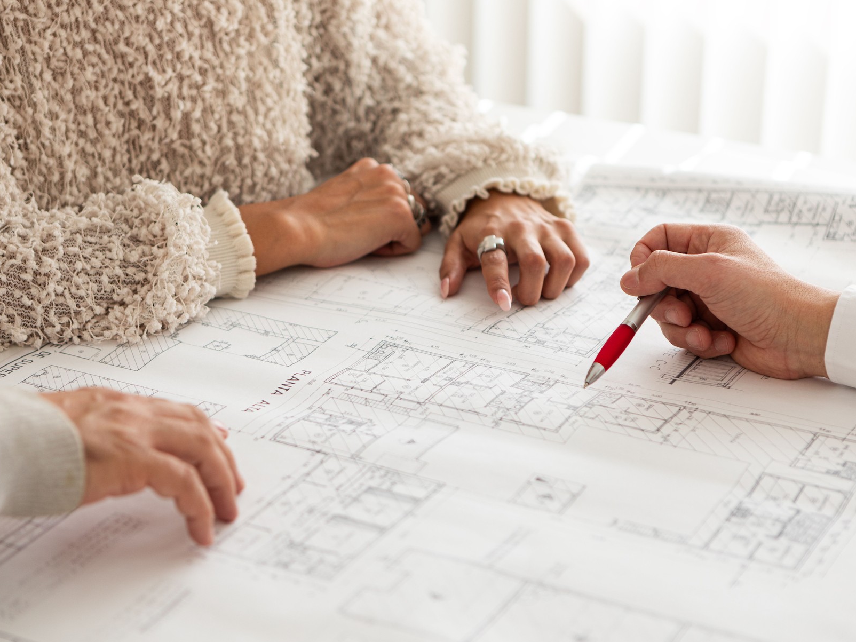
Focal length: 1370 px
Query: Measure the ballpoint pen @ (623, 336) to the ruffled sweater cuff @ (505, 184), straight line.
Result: 204mm
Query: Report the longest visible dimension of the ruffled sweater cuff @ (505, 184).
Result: 93mm
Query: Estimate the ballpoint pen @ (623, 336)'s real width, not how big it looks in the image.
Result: 12mm
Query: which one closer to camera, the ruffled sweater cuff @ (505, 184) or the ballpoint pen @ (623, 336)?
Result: the ballpoint pen
